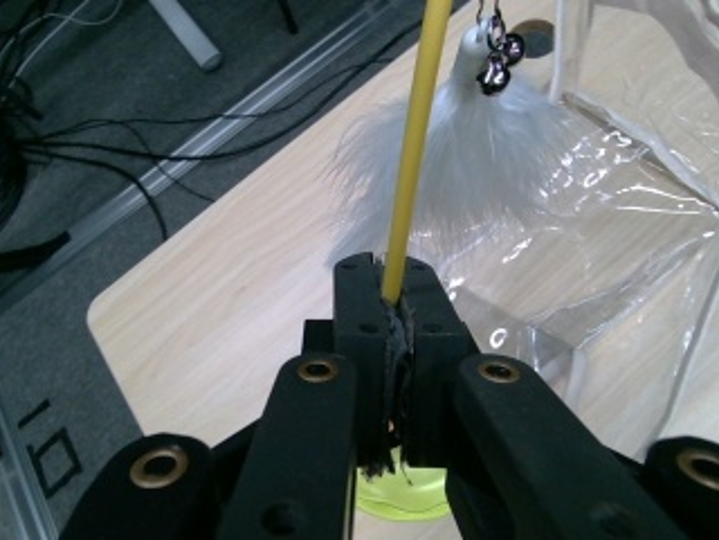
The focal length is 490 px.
The distance between the lens and pixel (538, 221) is 451 millimeters.
From where the picture was taken, pixel (580, 140) is about 466 millimeters away.
Relative to the camera, pixel (641, 250) sits at a depth of 428 millimeters.
In the depth comparison of pixel (140, 336) and pixel (57, 102), the closer one is pixel (140, 336).
Looking through the camera, pixel (149, 84) is about 1415 millimeters away.
From pixel (580, 140) to pixel (140, 336) it is 471 millimeters.
Judging by eye, pixel (104, 374) is 1166 millimeters from the camera.
